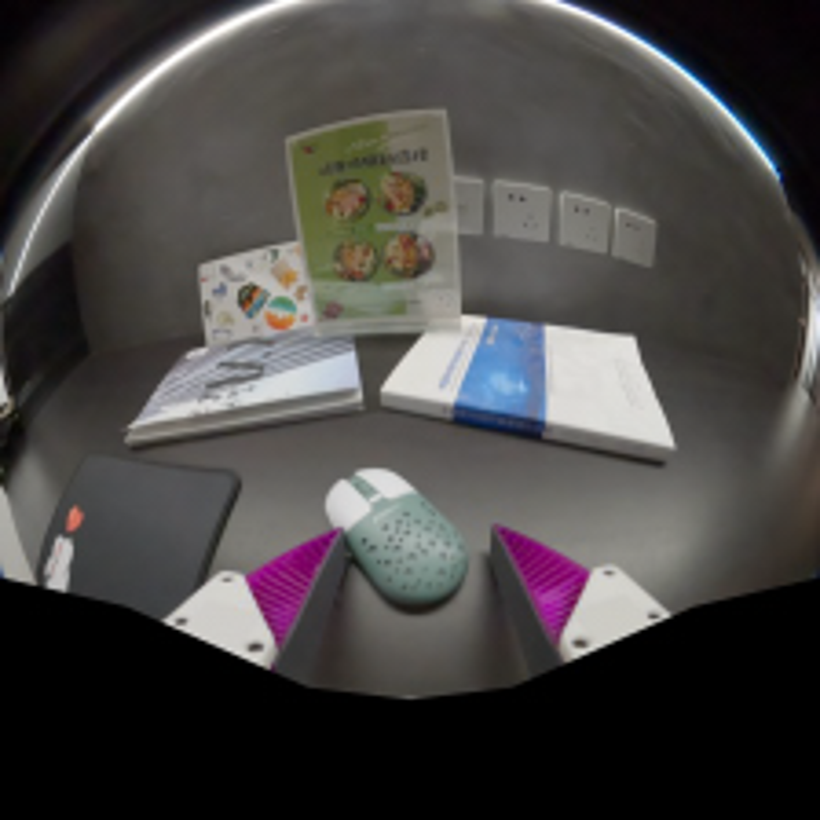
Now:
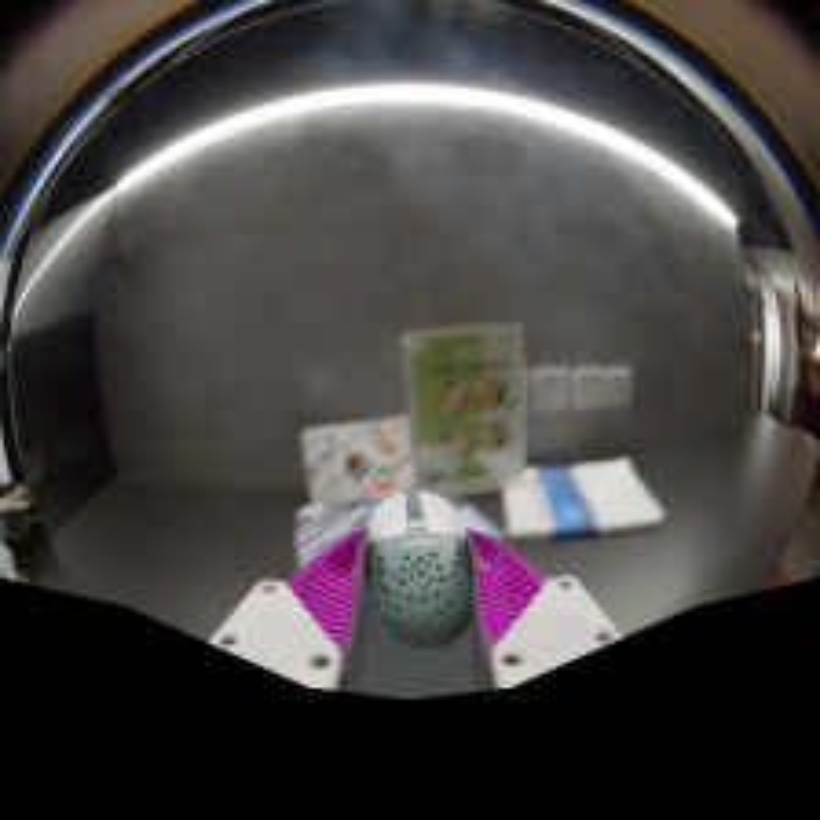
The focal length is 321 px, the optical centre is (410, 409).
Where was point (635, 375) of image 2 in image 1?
[659, 232]
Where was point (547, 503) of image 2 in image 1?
[471, 361]
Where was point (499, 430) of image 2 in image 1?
[416, 247]
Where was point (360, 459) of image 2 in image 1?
[254, 291]
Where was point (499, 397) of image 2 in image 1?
[414, 199]
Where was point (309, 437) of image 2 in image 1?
[203, 272]
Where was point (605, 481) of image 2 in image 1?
[591, 355]
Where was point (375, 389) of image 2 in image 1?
[276, 209]
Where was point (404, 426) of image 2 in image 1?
[308, 248]
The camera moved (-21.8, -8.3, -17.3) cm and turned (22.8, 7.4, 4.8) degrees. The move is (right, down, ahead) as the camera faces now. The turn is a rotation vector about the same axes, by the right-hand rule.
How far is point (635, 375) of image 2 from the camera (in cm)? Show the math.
In image 1: (659, 232)
Lens distortion: too large to triangulate
Depth by eye ≈ 65.9 cm
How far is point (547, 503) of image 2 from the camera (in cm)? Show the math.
In image 1: (471, 361)
Lens distortion: too large to triangulate
Depth by eye ≈ 51.2 cm
